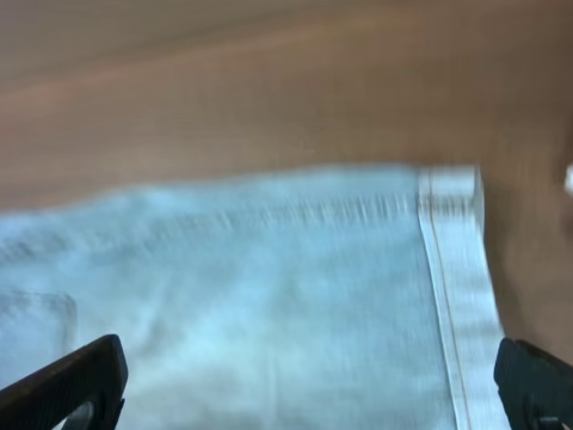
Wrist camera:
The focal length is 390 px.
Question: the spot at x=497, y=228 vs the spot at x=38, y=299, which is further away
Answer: the spot at x=38, y=299

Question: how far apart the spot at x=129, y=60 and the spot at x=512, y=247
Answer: 39.7cm

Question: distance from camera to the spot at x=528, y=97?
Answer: 26.0cm

